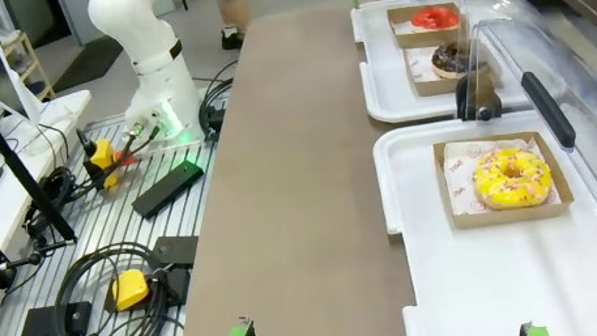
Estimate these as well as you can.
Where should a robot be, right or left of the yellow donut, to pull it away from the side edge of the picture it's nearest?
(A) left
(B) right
(A)
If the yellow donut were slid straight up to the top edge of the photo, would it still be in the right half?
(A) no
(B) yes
(B)
